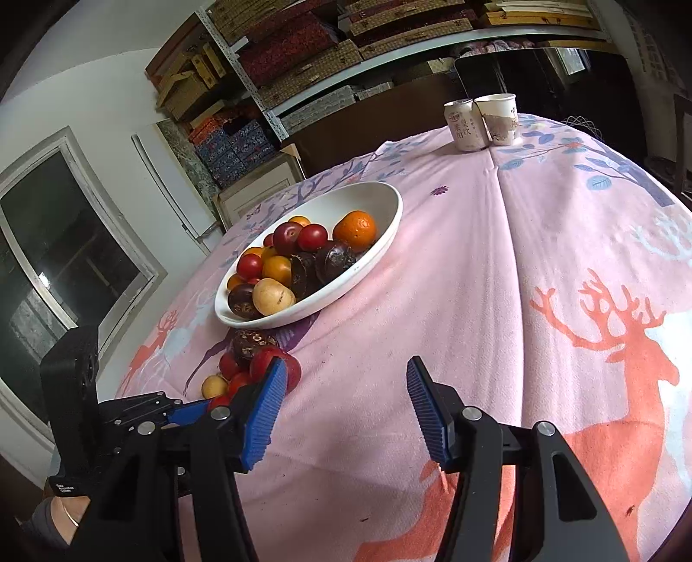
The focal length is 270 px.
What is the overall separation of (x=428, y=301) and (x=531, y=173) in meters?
0.23

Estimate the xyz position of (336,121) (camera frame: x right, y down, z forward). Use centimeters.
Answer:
(-5.6, -82.3, 107.4)

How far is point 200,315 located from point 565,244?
47.4cm

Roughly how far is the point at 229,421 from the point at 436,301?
0.16 metres

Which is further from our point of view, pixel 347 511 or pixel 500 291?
pixel 500 291

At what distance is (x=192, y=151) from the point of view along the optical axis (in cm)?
134.3

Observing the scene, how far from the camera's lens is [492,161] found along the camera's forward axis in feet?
1.02

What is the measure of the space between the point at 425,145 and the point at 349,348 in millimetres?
478

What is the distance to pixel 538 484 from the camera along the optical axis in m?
0.04

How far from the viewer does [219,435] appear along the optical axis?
0.07 meters

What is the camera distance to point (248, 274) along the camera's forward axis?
286 millimetres

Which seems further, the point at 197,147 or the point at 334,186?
the point at 197,147

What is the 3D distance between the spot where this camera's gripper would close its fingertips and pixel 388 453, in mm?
54

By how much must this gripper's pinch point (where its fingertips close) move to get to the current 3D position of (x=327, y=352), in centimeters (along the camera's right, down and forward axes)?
(-1.8, 0.9, 7.7)

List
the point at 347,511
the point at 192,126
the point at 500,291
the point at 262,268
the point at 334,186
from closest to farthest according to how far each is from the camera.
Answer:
the point at 347,511 < the point at 500,291 < the point at 262,268 < the point at 334,186 < the point at 192,126

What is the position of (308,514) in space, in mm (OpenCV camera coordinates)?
(-23, 125, 112)

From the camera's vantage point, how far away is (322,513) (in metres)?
0.11

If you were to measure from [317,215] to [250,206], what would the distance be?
1.20m

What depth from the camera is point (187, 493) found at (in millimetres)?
106

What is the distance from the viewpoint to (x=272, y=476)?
0.14 metres

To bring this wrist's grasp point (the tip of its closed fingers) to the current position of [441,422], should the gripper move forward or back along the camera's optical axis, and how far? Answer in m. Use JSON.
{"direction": "back", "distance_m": 0.057}

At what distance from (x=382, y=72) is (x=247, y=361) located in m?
1.36

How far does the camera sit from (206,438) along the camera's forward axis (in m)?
0.06

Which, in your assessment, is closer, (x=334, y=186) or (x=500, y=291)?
(x=500, y=291)

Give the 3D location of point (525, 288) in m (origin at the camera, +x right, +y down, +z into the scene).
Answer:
(0.122, -0.004, 0.155)

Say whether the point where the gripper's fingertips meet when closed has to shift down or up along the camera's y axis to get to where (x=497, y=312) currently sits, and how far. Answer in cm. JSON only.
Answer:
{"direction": "up", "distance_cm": 2.5}

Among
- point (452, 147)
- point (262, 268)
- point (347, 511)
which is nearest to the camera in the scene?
point (347, 511)
